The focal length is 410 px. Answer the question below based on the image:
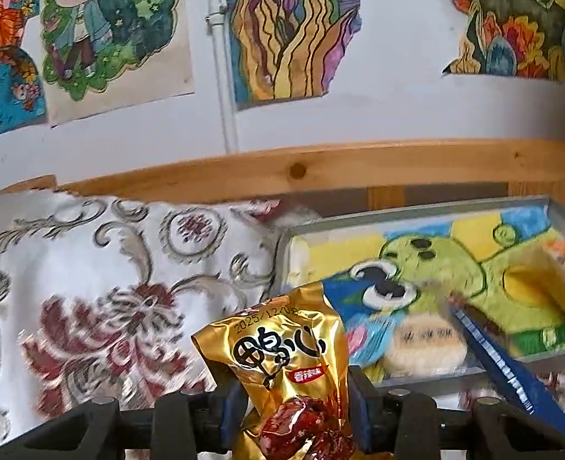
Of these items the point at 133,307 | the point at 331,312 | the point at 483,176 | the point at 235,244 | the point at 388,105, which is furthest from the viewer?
the point at 388,105

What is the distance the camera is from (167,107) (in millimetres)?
567

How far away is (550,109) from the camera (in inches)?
19.67

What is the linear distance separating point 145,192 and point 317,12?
33.9cm

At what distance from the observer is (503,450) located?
0.203 feet

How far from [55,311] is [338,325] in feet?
0.833

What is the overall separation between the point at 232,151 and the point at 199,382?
366 millimetres

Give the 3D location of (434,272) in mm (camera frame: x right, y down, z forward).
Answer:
(164, 43, 417)

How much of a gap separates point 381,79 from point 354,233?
219 mm

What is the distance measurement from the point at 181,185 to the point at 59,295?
0.830ft

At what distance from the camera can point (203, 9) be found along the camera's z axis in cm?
51.3

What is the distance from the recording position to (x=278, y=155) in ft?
1.655

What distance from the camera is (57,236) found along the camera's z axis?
1.146 ft

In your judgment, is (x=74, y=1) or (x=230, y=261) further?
(x=74, y=1)

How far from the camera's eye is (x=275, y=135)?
566 millimetres

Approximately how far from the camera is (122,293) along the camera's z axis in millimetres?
334

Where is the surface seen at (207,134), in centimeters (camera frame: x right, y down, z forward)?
(-10.8, -14.0, 57.4)

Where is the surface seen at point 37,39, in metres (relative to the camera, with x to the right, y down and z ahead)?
(-0.409, -0.332, 0.543)

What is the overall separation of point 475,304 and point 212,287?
25.3 cm

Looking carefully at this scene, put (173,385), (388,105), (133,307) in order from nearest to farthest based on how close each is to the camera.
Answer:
(173,385) → (133,307) → (388,105)

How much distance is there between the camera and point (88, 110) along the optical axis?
0.577 m

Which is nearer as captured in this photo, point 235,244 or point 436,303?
point 436,303

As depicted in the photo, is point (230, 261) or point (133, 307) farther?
point (230, 261)
